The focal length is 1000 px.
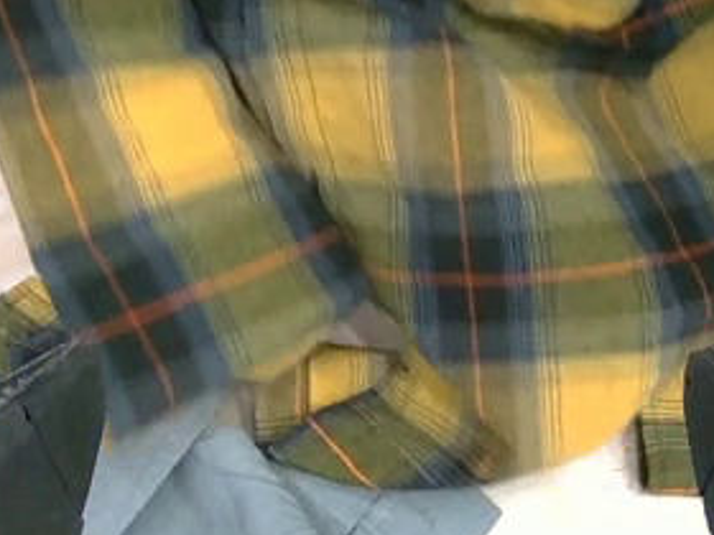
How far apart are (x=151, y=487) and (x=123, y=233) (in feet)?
0.395

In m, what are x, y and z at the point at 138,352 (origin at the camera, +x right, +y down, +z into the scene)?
(-0.076, 0.030, 0.354)

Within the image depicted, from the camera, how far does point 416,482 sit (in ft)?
1.464

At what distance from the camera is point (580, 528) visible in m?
0.465

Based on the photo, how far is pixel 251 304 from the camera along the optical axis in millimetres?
372

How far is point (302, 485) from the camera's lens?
18.20 inches

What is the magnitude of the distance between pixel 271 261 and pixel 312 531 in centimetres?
13.3

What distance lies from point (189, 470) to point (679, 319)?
0.220 metres

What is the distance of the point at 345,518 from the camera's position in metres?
0.458

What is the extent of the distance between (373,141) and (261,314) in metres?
0.077

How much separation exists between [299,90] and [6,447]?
0.885ft

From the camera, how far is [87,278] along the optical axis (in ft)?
1.144

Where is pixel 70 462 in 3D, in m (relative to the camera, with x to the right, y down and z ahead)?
(-0.039, 0.026, 0.136)

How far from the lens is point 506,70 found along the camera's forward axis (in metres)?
0.361

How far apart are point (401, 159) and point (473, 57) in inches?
1.80

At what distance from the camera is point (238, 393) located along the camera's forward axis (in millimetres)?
460

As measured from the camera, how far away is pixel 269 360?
1.235ft

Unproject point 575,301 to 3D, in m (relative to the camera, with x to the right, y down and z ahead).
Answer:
(0.083, 0.013, 0.379)
